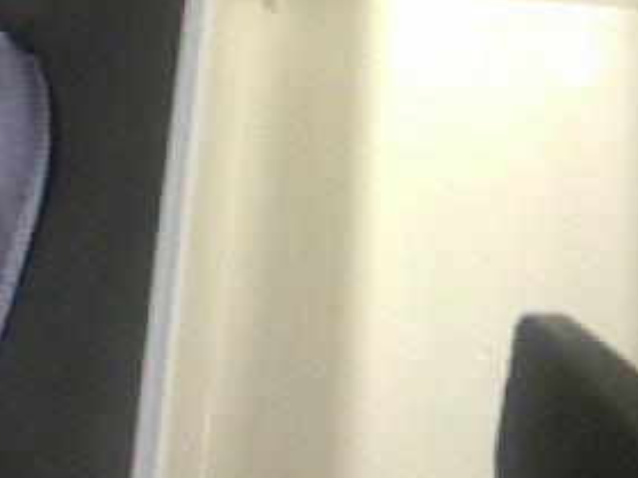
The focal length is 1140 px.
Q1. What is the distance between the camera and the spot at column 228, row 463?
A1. 44.2 cm

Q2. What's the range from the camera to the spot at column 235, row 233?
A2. 45.7 cm

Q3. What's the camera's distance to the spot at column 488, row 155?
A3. 47.3 cm

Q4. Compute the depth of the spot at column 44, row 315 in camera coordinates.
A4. 44.3 cm

